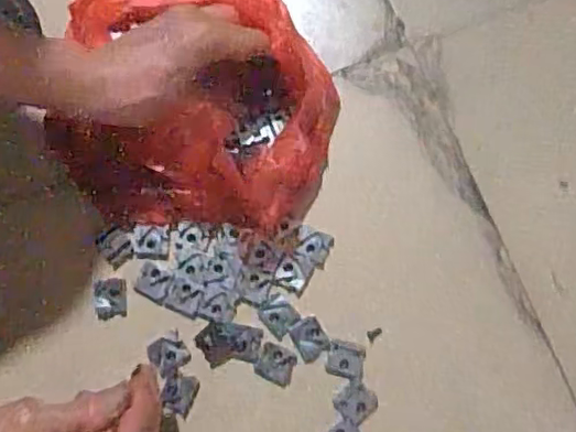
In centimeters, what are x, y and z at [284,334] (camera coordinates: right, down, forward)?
(-0.3, 8.7, 49.2)

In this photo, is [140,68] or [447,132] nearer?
[140,68]

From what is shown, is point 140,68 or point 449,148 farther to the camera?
point 449,148

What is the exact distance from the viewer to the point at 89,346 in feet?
1.598

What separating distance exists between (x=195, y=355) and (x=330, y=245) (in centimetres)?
12.9

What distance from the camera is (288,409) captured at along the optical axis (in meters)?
0.487

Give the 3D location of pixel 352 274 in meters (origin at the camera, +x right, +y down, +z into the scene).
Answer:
(0.049, 0.044, 0.501)

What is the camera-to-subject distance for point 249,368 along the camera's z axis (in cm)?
49.2

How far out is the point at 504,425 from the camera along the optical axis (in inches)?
19.26

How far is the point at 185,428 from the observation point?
482 millimetres

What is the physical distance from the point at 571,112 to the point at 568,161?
4.0 centimetres

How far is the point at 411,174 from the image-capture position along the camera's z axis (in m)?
0.510

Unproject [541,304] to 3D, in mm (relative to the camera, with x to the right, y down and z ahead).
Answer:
(193, 67, 512)

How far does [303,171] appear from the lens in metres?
0.492

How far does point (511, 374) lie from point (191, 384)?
0.766 ft

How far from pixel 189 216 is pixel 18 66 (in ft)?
0.535

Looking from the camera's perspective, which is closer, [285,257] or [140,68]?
[140,68]

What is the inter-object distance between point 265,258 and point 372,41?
7.67 inches

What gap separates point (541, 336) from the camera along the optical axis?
0.496 meters

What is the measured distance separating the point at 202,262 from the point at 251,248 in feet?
0.127

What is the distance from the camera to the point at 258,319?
1.617ft
